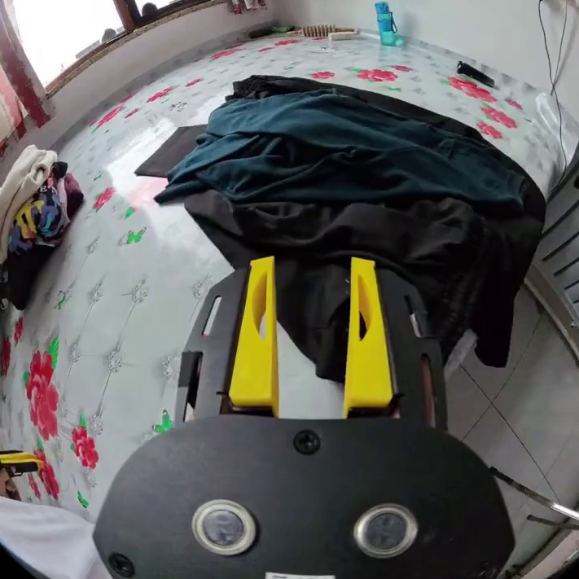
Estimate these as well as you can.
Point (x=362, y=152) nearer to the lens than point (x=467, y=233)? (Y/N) N
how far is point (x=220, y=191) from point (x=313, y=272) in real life In the real scene, point (x=313, y=272) and point (x=220, y=191) are separated by 24.5 cm, point to point.
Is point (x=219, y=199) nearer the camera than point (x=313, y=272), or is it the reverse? Of point (x=219, y=199) and point (x=313, y=272), nearest the camera position is point (x=313, y=272).
